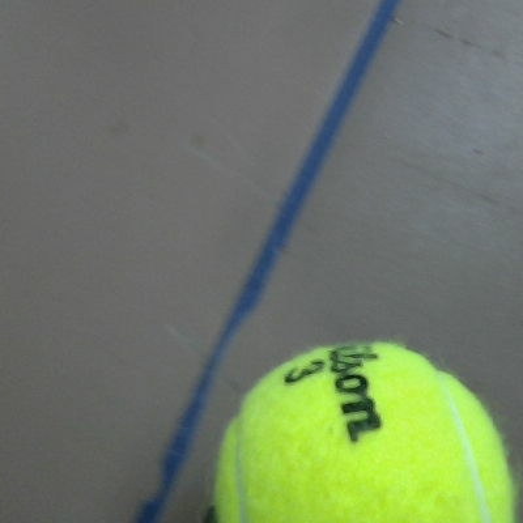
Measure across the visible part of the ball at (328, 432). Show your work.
Physical size: about 6.6 cm
Opposite edges: (226, 432), (497, 432)
Apparent size = 497 - 226 = 271 px
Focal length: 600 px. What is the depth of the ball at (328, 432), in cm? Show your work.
Distance from the camera = focal length * physical size / apparent size = 600 * 6.6 / 271 = 14.6 cm
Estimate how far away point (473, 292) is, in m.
0.294
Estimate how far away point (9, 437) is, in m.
0.280
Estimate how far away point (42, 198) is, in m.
0.310
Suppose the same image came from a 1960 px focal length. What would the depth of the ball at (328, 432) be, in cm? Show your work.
Distance from the camera = focal length * physical size / apparent size = 1960 * 6.6 / 271 = 47.7 cm
